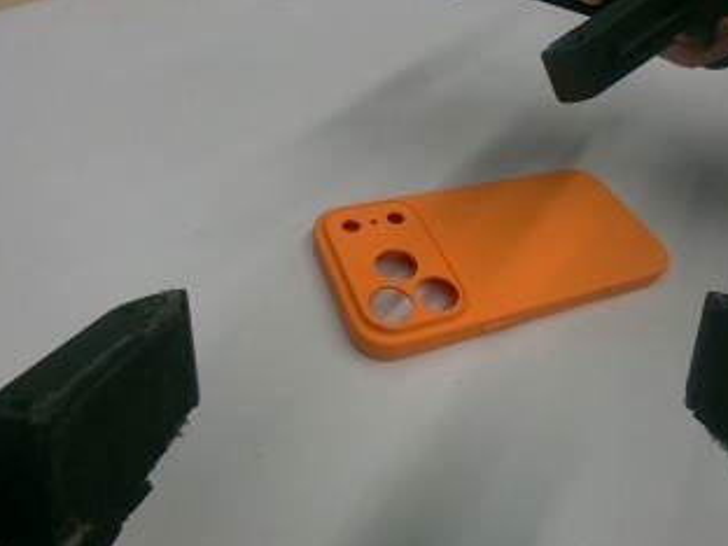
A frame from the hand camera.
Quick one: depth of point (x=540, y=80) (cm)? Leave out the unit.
34.0

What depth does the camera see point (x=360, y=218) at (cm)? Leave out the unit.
21.7

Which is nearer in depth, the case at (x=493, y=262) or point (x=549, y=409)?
point (x=549, y=409)

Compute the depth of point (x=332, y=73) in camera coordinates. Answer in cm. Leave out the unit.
32.3

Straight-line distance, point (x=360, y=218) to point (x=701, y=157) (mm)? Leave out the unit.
228

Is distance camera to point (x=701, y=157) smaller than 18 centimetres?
no

